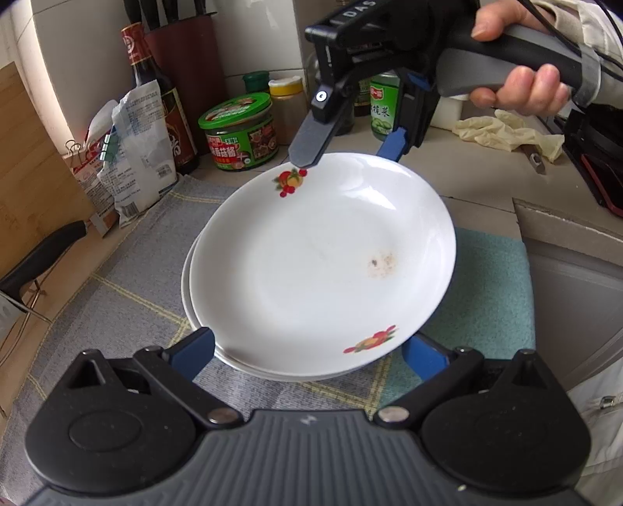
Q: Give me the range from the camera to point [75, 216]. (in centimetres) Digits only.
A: 25.5
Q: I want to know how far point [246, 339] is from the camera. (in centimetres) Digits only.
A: 15.8
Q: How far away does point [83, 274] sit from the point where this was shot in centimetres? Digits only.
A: 28.0
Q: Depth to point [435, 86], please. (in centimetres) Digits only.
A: 15.6
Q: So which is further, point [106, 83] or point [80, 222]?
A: point [106, 83]
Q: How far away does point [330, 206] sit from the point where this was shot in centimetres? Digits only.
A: 22.4
